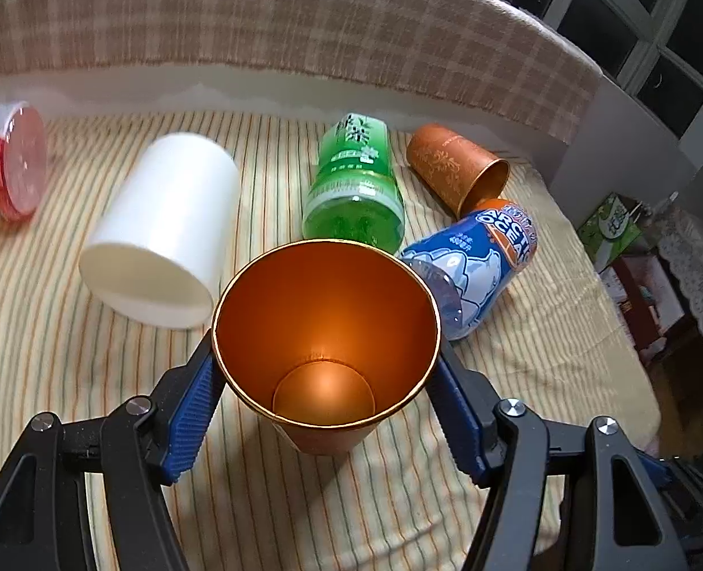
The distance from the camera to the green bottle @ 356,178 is 0.203m.
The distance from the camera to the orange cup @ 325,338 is 0.160m.
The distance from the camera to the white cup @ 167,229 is 0.136m.
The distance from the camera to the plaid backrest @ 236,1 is 0.201m.
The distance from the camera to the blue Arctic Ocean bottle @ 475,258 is 0.195m.
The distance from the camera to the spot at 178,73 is 0.244m.
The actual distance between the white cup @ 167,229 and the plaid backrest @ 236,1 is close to 0.213m.
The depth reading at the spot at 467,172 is 0.275m.
